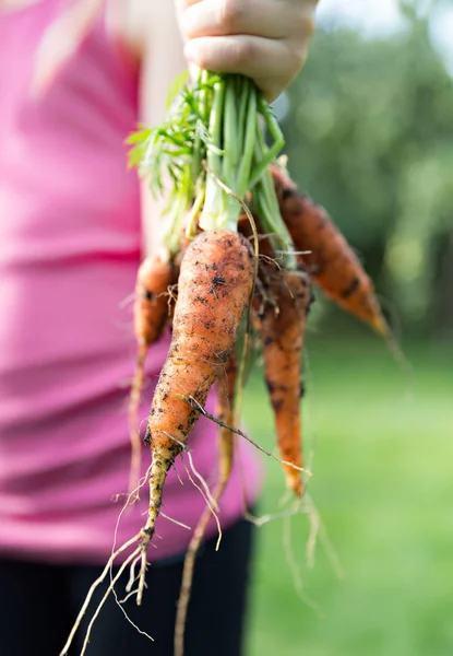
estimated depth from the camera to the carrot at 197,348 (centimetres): 61
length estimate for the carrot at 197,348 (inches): 7
